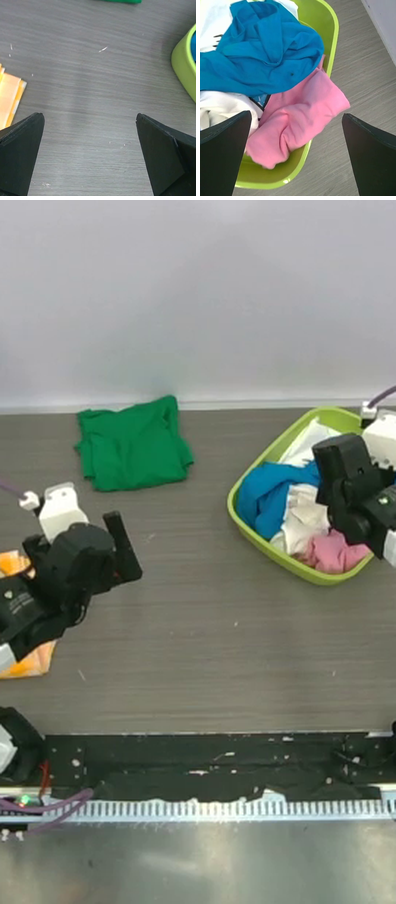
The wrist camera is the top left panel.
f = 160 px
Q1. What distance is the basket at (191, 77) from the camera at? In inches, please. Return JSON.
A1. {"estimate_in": 13.5}

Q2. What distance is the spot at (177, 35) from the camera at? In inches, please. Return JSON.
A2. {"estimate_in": 16.4}

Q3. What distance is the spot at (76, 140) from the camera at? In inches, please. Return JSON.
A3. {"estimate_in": 12.6}

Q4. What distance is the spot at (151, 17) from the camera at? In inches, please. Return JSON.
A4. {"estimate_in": 15.7}

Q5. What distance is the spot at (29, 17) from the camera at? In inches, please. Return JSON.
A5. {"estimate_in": 12.5}

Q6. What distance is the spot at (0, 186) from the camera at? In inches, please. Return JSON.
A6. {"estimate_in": 3.1}

